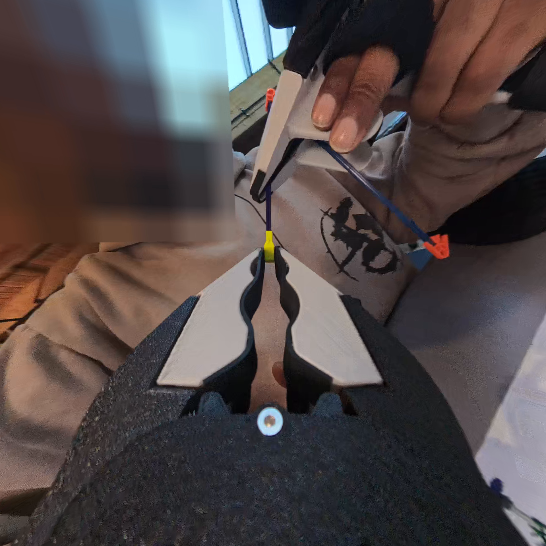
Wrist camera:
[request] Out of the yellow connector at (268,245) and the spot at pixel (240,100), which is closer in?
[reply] The yellow connector at (268,245).
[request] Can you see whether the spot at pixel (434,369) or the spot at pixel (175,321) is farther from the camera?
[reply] The spot at pixel (434,369).
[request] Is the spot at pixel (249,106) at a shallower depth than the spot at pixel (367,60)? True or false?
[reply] False.
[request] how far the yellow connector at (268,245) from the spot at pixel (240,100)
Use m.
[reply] 5.16 m.
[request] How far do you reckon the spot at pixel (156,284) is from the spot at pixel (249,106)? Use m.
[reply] 4.98 m.
